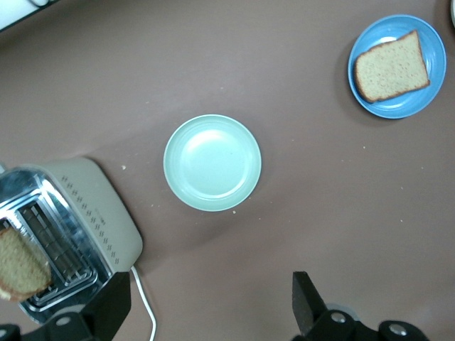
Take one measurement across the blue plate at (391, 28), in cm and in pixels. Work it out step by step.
Physical size ≈ 20.3 cm
Edge pixels: (397, 15), (397, 118)
Size in pixels = 118 - 15 = 103 px
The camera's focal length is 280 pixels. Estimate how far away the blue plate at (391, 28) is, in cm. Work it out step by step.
Distance from the camera = focal length * physical size / size in pixels = 280 * 20.3 / 103 = 55.2 cm
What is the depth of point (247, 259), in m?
0.620
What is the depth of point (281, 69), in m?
0.566
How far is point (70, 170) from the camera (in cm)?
46.6
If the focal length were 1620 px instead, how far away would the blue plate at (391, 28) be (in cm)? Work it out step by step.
Distance from the camera = focal length * physical size / size in pixels = 1620 * 20.3 / 103 = 319.3 cm
